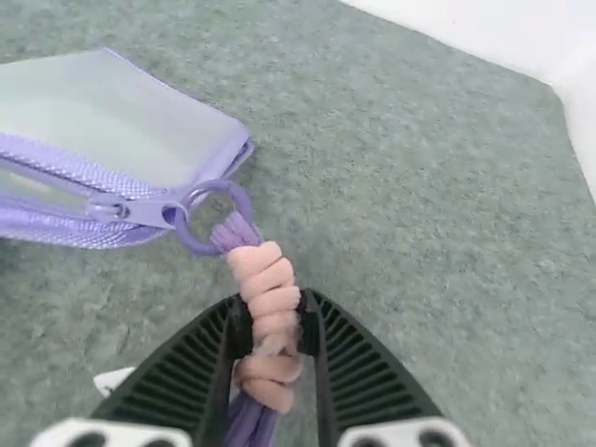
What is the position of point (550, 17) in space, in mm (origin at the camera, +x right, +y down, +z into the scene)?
(303, -257, 520)

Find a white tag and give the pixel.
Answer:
(113, 382)

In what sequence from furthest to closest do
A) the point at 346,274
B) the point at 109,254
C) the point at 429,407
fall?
the point at 346,274, the point at 109,254, the point at 429,407

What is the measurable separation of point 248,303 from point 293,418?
166 mm

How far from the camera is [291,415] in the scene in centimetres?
26.0

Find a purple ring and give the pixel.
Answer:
(209, 219)

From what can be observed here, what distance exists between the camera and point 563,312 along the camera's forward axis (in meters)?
0.40

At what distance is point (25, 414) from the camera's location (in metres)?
0.21

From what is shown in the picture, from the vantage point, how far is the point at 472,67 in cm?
53.8

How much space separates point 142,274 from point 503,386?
0.929 feet

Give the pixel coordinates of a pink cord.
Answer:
[265,280]

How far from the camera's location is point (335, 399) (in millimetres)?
86

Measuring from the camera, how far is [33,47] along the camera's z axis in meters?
0.30

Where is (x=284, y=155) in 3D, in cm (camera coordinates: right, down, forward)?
(-1.9, -5.7, 35.1)

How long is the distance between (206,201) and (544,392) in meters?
0.31

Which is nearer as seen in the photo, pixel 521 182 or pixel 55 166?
pixel 55 166

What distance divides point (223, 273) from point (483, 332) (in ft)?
0.72

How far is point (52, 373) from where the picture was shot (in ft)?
0.73

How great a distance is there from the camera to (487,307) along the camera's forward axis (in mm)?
364

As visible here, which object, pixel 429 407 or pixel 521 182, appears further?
pixel 521 182

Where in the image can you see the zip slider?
(141,212)
